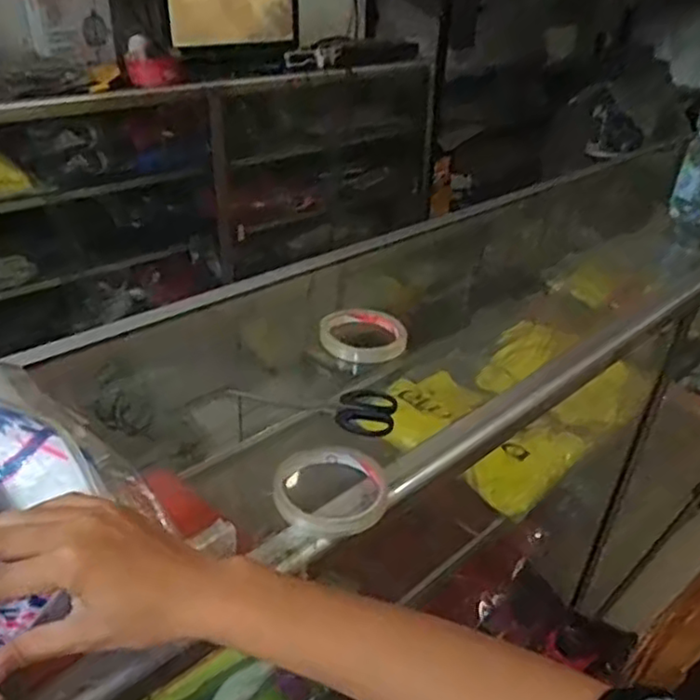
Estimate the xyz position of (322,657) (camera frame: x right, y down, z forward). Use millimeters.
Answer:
(-15, 168, 374)

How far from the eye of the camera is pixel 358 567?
1.083 metres

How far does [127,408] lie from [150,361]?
0.191m

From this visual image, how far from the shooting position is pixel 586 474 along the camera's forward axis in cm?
128.3

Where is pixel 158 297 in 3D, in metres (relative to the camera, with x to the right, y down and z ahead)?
(-0.614, -0.168, 2.222)

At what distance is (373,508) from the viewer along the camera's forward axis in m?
0.524

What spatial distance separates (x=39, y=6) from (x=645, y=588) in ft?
7.278

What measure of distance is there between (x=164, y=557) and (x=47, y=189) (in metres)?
1.695

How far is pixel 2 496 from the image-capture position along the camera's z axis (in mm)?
429

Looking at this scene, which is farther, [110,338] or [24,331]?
[110,338]

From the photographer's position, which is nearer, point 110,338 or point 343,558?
point 343,558

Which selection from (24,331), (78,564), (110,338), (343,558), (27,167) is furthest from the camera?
(110,338)

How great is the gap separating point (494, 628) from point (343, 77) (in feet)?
6.387

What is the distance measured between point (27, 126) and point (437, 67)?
1.621 meters

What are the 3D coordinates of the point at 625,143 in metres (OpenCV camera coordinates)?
(1.027, -0.767, 2.559)

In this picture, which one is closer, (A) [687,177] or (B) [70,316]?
(A) [687,177]

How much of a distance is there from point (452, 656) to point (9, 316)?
1.926m

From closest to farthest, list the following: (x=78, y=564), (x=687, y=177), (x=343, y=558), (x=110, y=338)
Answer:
(x=78, y=564), (x=343, y=558), (x=687, y=177), (x=110, y=338)

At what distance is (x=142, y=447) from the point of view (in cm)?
249.9

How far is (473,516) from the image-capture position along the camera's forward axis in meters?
0.986

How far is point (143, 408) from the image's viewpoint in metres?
2.483

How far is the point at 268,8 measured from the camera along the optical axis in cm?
228.5

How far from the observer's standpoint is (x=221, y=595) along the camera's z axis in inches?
14.58
